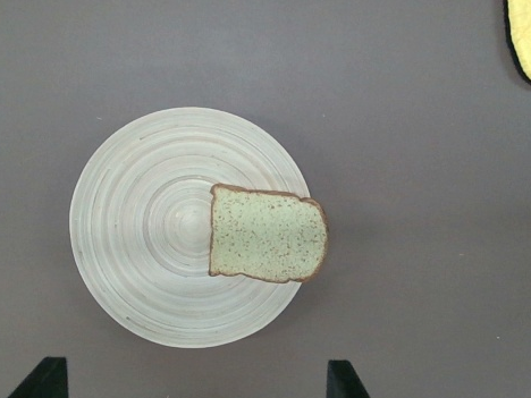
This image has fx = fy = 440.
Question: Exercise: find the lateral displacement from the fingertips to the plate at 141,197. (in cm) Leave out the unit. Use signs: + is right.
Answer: -9.8

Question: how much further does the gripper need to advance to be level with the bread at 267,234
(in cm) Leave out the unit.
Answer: 36.4

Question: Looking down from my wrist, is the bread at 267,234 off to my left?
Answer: no

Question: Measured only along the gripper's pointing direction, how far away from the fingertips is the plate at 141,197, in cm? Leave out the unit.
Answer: 39.5

